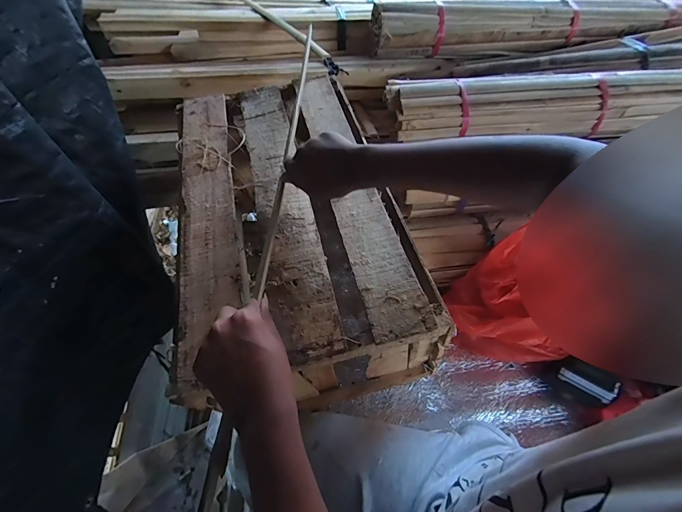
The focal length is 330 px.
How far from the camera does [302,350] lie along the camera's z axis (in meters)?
0.38

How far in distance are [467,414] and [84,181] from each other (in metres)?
0.82

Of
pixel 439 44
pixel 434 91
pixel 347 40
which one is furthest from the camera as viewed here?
pixel 347 40

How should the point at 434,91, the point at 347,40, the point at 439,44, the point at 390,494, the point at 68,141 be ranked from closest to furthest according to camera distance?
the point at 390,494 → the point at 68,141 → the point at 434,91 → the point at 439,44 → the point at 347,40

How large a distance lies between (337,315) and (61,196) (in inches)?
18.13

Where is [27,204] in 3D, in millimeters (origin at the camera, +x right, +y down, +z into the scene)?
(-437, -72, 455)

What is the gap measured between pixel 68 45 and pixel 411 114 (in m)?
0.62

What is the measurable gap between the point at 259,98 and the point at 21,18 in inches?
14.31

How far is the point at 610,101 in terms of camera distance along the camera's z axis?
730 mm

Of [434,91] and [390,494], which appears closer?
[390,494]

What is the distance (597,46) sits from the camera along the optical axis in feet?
2.85

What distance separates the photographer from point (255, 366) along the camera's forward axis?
0.30m

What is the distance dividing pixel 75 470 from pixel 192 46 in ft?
3.58

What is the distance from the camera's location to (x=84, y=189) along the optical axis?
1.737 ft

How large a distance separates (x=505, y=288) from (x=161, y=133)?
930mm

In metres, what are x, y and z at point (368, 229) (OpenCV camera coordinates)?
(0.040, -0.039, 0.482)

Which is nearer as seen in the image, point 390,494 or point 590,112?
point 390,494

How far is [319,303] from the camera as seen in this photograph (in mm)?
412

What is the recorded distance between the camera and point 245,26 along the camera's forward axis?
96.5 centimetres

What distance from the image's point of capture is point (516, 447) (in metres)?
0.52

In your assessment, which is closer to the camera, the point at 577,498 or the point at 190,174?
the point at 577,498

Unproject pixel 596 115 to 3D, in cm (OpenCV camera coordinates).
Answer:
(57.7, -31.6, 73.7)

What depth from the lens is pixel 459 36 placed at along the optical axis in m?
0.89
